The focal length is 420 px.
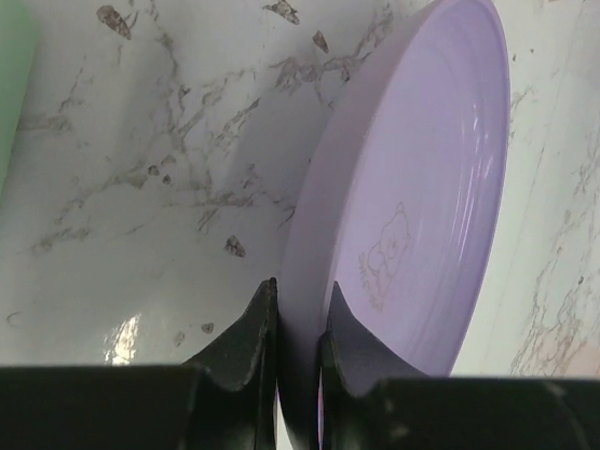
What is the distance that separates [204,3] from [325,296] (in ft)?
0.35

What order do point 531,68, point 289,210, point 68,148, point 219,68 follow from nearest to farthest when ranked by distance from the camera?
point 68,148 → point 219,68 → point 289,210 → point 531,68

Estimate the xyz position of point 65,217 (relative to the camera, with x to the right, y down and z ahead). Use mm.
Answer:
(-72, -2, 129)

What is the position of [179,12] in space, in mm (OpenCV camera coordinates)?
(-39, -69, 139)

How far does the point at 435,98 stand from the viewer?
19.4 cm

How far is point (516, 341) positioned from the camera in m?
0.35

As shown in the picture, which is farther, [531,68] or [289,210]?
[531,68]

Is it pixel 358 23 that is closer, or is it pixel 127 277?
pixel 127 277

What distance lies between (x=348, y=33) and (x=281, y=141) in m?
0.06

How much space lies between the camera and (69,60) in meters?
0.12

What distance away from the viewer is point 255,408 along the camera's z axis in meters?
0.07

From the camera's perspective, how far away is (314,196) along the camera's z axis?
108mm

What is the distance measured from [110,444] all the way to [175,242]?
12.6 cm

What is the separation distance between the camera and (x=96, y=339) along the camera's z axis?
5.56 inches

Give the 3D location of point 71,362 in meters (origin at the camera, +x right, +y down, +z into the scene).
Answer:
(-0.075, 0.045, 0.138)

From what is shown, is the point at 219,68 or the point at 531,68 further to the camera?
the point at 531,68

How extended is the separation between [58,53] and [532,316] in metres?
0.38

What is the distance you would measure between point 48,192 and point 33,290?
3.0 centimetres

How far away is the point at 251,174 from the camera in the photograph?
166mm

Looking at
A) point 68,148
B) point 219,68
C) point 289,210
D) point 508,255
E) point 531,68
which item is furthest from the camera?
point 508,255

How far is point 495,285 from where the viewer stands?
30.7cm

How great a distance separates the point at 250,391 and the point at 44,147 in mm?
101

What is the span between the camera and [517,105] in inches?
10.84
